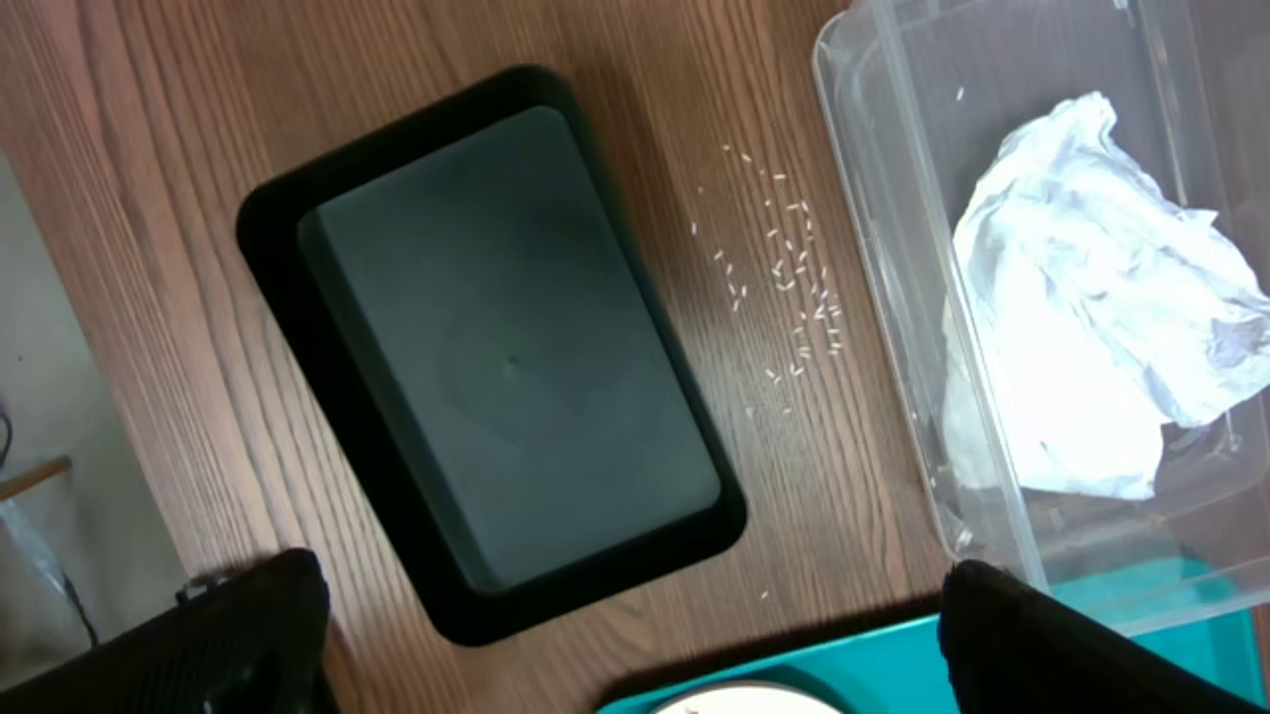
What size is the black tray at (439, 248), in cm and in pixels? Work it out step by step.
Real size ≈ 28.5 cm
Opposite edges: (385, 127), (603, 596)
Apparent size = √((603 − 385)² + (596 − 127)²) = 517 px
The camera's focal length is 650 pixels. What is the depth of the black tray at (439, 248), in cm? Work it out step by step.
Distance from the camera = focal length × real size / apparent size = 650 × 28.5 / 517 = 35.8 cm
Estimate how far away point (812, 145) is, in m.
0.353
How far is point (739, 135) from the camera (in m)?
0.352
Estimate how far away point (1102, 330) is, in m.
0.319
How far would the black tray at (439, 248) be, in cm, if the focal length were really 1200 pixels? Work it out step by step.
Distance from the camera = focal length × real size / apparent size = 1200 × 28.5 / 517 = 66.2 cm
